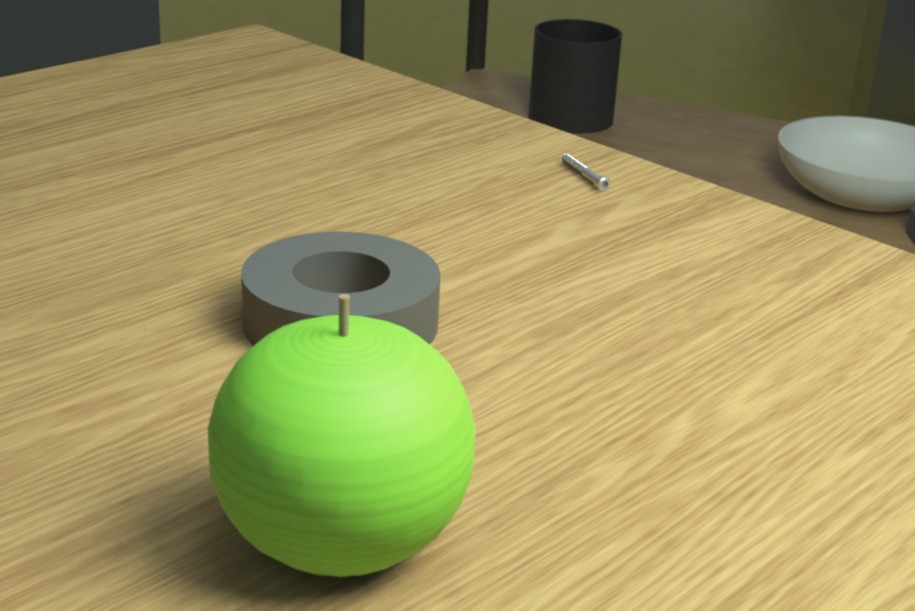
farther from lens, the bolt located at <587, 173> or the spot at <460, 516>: the bolt located at <587, 173>
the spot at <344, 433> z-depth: 319mm
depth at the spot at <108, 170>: 585mm
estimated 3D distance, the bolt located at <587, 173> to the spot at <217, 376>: 218mm
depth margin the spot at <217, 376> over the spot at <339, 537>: 114mm
